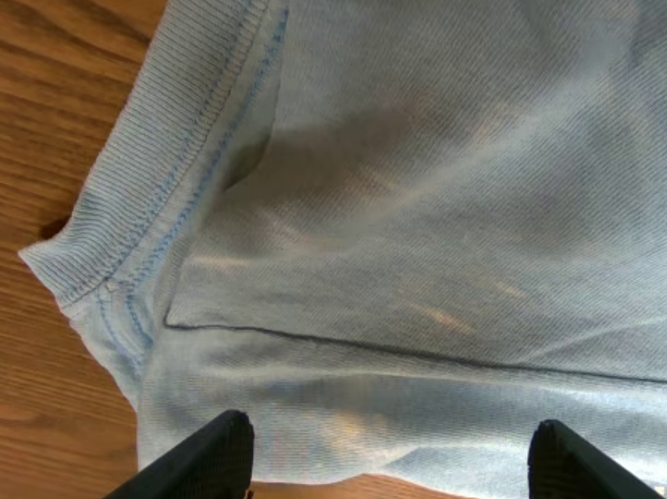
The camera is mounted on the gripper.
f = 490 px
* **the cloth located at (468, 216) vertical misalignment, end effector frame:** Up 3 cm
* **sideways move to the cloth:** Right 2 cm
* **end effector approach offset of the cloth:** 4 cm
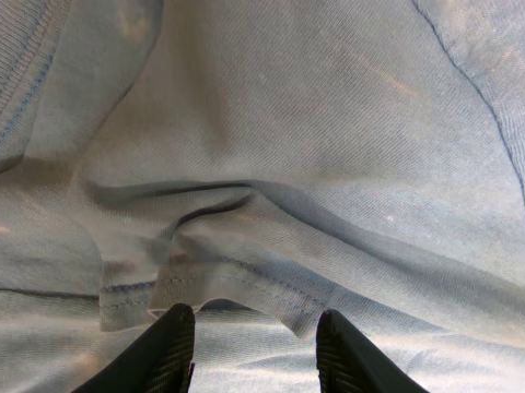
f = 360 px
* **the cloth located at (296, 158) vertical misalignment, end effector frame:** Up 4 cm
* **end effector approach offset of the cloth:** 3 cm
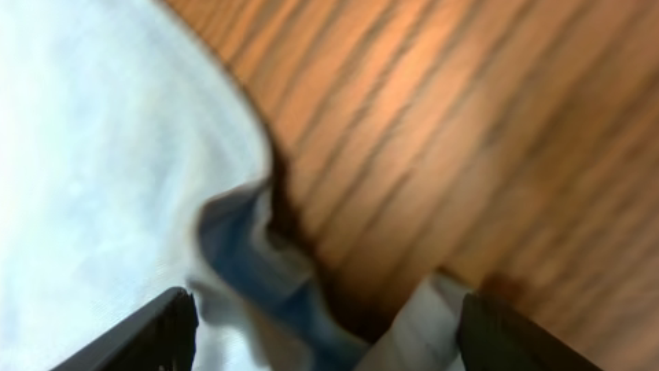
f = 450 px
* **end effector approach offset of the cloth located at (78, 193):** 7 cm
